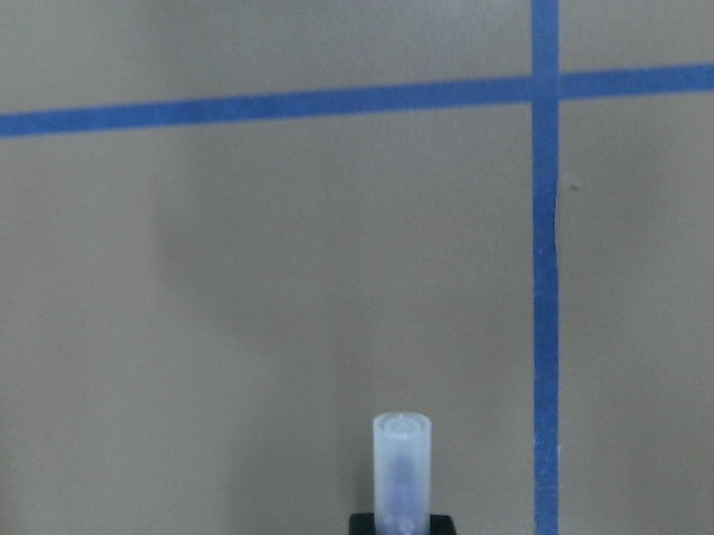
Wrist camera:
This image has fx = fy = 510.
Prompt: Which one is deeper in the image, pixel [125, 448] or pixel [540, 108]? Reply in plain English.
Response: Depth comparison of pixel [540, 108] and pixel [125, 448]: the farther is pixel [125, 448].

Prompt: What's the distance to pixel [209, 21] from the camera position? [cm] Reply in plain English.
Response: Pixel [209, 21] has a depth from the camera of 21.3 cm.

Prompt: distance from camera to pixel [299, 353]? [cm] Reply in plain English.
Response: Pixel [299, 353] appears at a camera distance of 22.6 cm.

